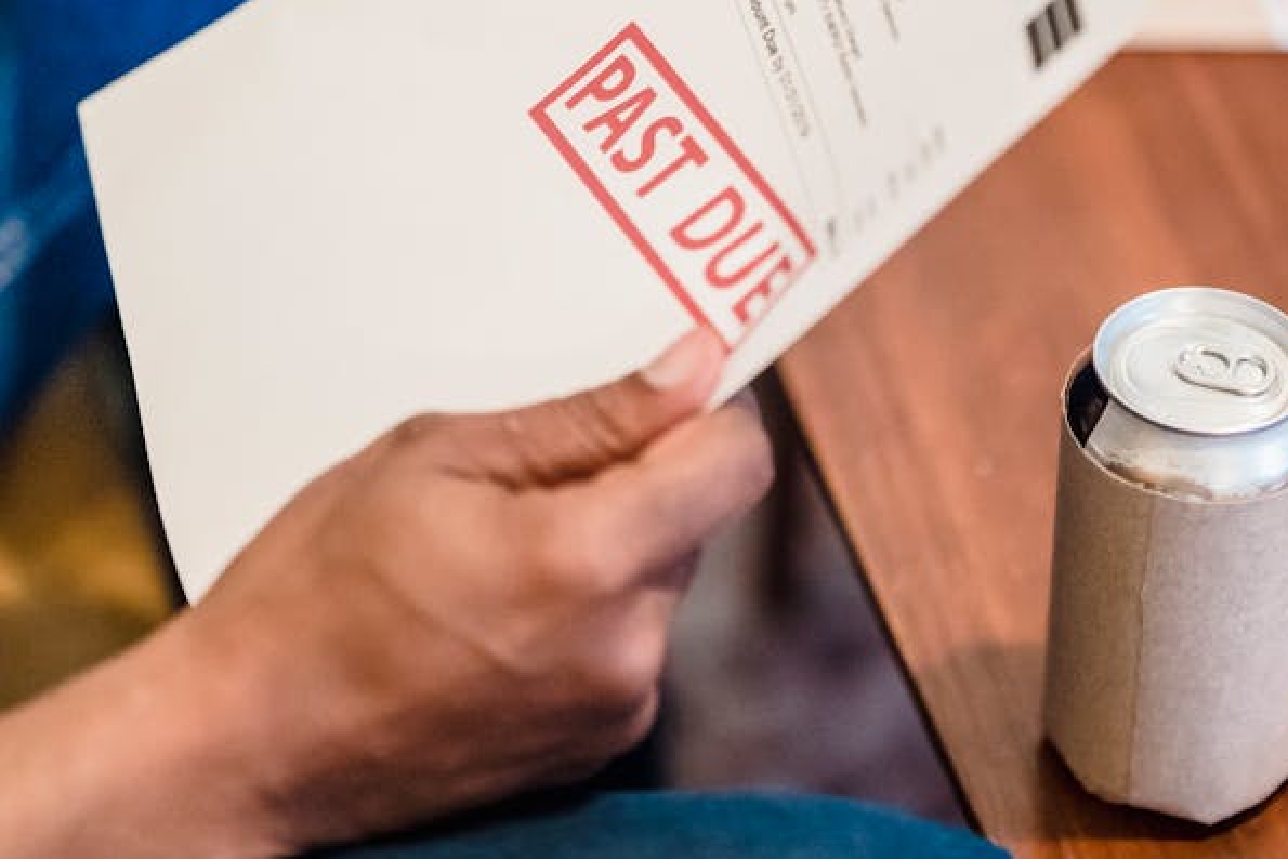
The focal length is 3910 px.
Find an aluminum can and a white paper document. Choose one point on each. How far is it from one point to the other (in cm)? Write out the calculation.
Aluminum can: pixel (1191, 552), depth ~ 90.0 cm
White paper document: pixel (631, 63), depth ~ 94.5 cm
Offset in the image plane ~ 17.2 cm
Depth offset = 94.5 - 90.0 = 4.5 cm
Total distance = sqrt(offset in the image plane**2 + depth offset**2) = sqrt(17.2**2 + 4.5**2) = 17.8 cm
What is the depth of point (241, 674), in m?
0.925
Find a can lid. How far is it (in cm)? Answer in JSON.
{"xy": [1206, 362], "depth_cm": 91.5}
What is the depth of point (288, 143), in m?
0.981
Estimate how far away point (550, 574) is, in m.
0.901
